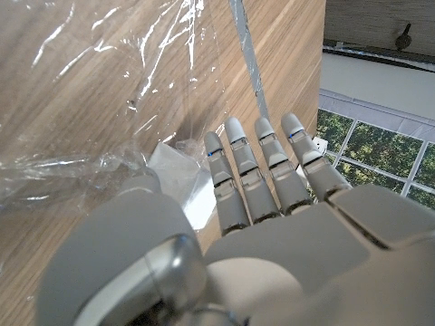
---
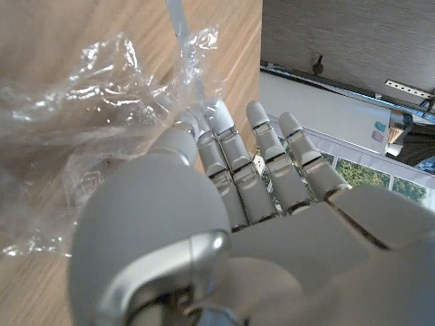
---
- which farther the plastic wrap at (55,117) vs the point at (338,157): the point at (338,157)
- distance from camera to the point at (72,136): 0.141 metres
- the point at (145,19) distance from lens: 0.159 metres
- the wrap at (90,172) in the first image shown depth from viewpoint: 0.155 metres
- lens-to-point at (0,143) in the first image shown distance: 0.117 metres
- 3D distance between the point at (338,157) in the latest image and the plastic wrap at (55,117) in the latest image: 0.826 metres
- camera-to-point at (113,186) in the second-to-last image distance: 0.173 metres
